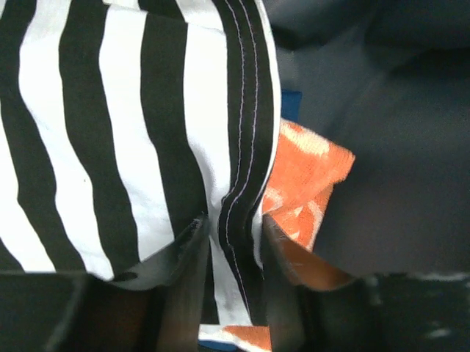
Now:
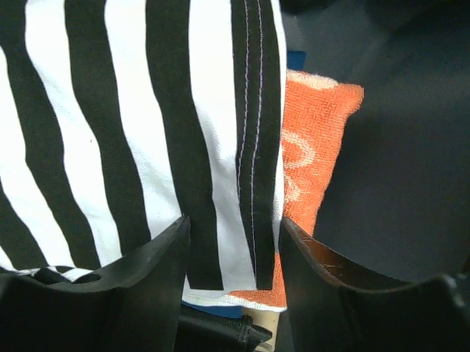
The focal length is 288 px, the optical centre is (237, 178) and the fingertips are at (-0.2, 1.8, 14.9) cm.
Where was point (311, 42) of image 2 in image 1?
[308, 81]
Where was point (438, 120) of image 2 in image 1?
[434, 169]
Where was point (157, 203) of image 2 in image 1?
[151, 240]
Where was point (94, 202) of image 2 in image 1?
[86, 239]
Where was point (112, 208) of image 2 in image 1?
[104, 245]
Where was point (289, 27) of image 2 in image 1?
[286, 64]
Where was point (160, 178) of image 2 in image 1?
[156, 217]
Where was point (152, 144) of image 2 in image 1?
[148, 184]
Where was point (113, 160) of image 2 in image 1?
[107, 199]
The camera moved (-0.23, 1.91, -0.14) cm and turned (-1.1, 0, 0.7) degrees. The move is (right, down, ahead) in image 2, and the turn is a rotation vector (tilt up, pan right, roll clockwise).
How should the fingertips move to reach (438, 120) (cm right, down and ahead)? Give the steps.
Match in image 1: (434, 169)
Lens distortion: small
Without the rotation = (434, 169) rotated by (1.1, 0, -0.7) degrees = (434, 161)
Shift in y = 161 - 120 = 41 px
Pixels from centre = 161 - 178 = -17 px
Depth = (focal length * move down - pixels from centre * move ahead) / shift = (288 * 1.91 - (-17) * (-0.14)) / 41 = (550.08 - 2.38) / 41 = 547.7 / 41 = 13.4 cm
Right of the camera = (x - centre x) * depth / focal length = (438 - 237) * 13.4 / 288 = 9.4 cm
Down from the camera = (y - centre y) * depth / focal length = (120 - 178) * 13.4 / 288 = -2.7 cm
Offset = (right, down, depth) - fingertips = (9.4, -2.7, 13.4) - (-0.2, 1.8, 14.9) = (9.6, -4.5, -1.5) cm
If I closed now, would that point be between the fingertips? no
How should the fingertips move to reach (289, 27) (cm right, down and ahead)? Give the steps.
Match in image 1: (286, 64)
Lens distortion: small
Without the rotation = (286, 64) rotated by (1.1, 0, -0.7) degrees = (285, 57)
Shift in y = 57 - 27 = 30 px
Pixels from centre = 57 - 178 = -121 px
Depth = (focal length * move down - pixels from centre * move ahead) / shift = (288 * 1.91 - (-121) * (-0.14)) / 30 = (550.08 - 16.94) / 30 = 533.14 / 30 = 17.8 cm
Right of the camera = (x - centre x) * depth / focal length = (289 - 237) * 17.8 / 288 = 3.2 cm
Down from the camera = (y - centre y) * depth / focal length = (27 - 178) * 17.8 / 288 = -9.3 cm
Offset = (right, down, depth) - fingertips = (3.2, -9.3, 17.8) - (-0.2, 1.8, 14.9) = (3.4, -11.1, 2.9) cm
If I closed now, would that point be between the fingertips? no
